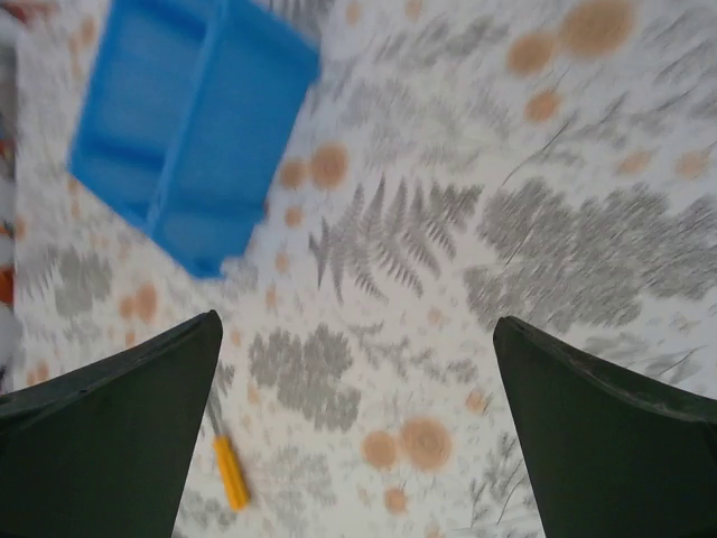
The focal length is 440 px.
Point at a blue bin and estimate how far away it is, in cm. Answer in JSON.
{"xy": [199, 83], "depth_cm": 30.5}
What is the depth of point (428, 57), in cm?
33.5
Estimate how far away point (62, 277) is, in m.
0.627
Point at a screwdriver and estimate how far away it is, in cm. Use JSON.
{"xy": [238, 495], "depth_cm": 40.9}
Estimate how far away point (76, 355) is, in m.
0.600
